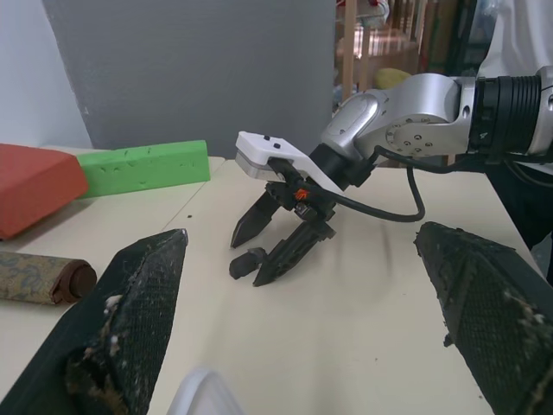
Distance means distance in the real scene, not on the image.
**Please compute the straight-line distance between the spot at (207, 196) and the spot at (128, 255).**
approx. 42.4 centimetres

**Please compute the straight-line distance between the spot at (333, 233) and the spot at (289, 294).**
approx. 6.8 centimetres

**Please compute the straight-line distance between the spot at (352, 348) and the spot at (254, 300).**
approx. 9.4 centimetres

**For this image, determine the depth of the spot at (128, 255).**
approx. 7.5 centimetres

**Determine whether the spot at (254, 300) is located at a distance greater than 80 centimetres from the camera. True or false?**
false

**Guess how far the spot at (352, 348) is from the lens.**
approx. 25.6 centimetres

